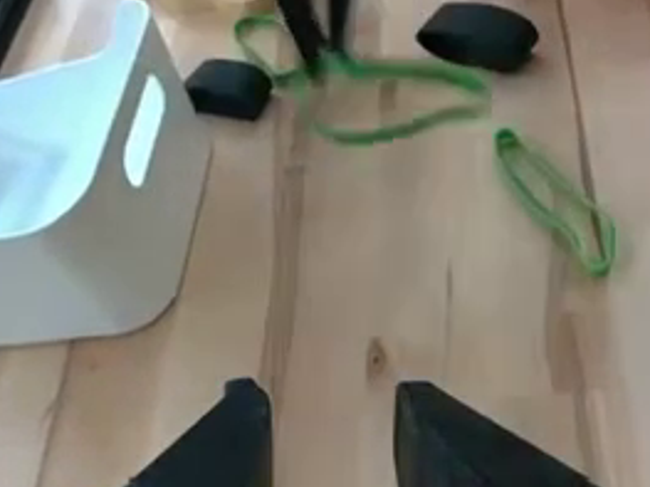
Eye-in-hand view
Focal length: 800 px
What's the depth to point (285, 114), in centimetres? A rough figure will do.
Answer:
Roughly 40cm from the viewpoint.
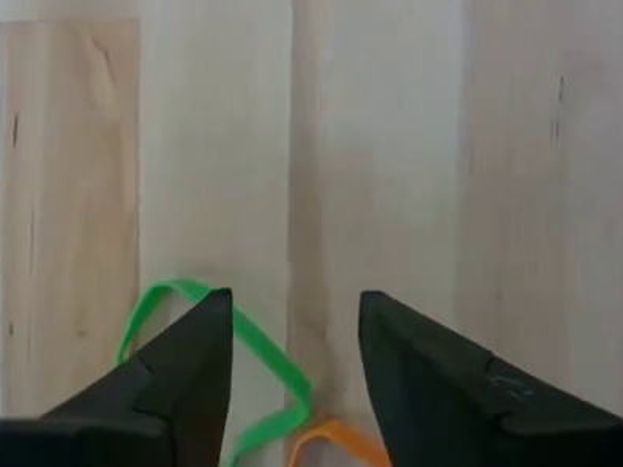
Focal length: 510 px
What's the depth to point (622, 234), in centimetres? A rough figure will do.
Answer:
Roughly 15cm from the viewpoint.
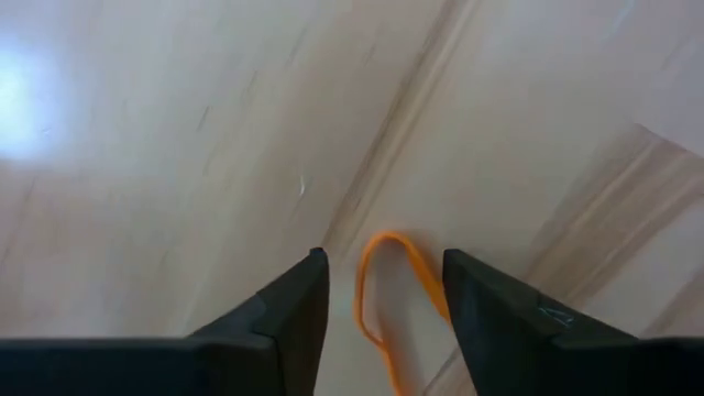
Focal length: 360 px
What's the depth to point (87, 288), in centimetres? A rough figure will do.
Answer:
Roughly 13cm from the viewpoint.
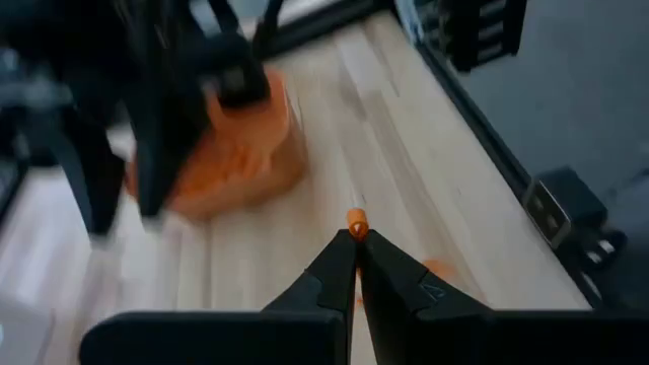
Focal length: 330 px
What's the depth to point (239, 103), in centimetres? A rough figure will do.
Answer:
Roughly 23cm from the viewpoint.
